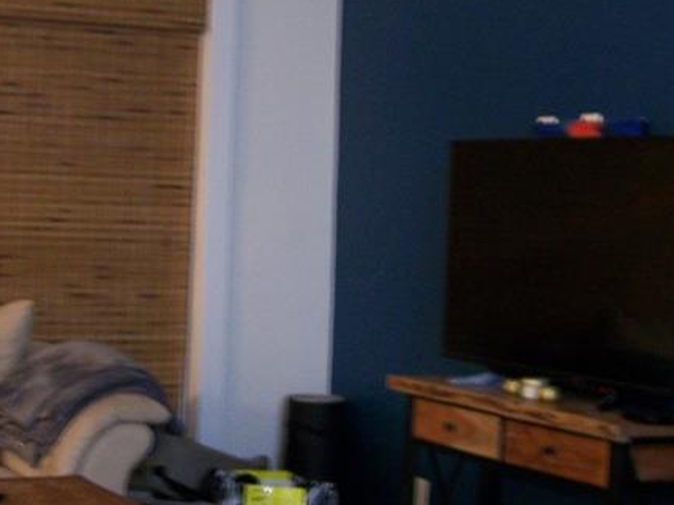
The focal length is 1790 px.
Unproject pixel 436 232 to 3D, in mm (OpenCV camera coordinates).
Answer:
(331, -66, 5990)

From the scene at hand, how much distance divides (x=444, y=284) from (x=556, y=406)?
1.00 meters

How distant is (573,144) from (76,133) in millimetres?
2085

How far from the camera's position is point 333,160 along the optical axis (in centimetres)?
661

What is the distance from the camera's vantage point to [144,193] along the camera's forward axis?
6409 mm

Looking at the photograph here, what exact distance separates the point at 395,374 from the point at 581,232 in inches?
58.3

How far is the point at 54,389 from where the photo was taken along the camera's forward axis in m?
5.40

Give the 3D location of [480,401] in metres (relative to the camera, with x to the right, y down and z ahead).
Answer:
(0.40, 0.41, 4.97)

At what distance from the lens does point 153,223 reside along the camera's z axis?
6.43m

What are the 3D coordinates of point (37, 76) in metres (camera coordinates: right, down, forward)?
(-1.05, -0.61, 6.23)

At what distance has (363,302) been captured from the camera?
6425mm

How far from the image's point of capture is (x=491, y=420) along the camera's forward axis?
495 cm

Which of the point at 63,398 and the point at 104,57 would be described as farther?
the point at 104,57

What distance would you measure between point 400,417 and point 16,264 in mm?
1432

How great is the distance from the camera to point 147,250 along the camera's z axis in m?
6.41

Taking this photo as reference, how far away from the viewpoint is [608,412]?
465 cm

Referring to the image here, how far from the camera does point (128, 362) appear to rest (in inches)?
220

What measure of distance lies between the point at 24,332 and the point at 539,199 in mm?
1786

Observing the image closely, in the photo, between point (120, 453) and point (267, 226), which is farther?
point (267, 226)

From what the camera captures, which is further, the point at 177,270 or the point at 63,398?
the point at 177,270

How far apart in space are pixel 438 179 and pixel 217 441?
1.30 metres
